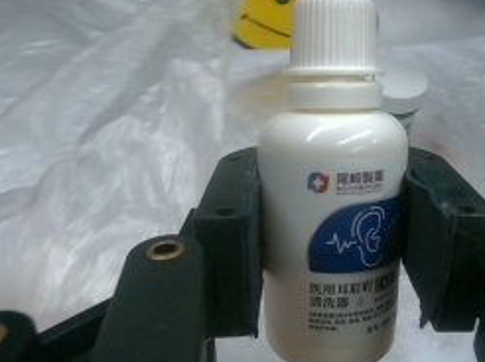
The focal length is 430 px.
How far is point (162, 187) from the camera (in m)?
0.263
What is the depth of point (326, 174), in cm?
9.2
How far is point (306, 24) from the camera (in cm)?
9.5
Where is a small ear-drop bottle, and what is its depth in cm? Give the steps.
Pixel: (336, 205)
Edge pixels: (261, 174), (403, 174)
Size in the image = 403 - 261 = 142 px
Actual size ≈ 3.3 cm
Distance from the camera = focal length × actual size / size in the image = 430 × 3.3 / 142 = 10.0 cm
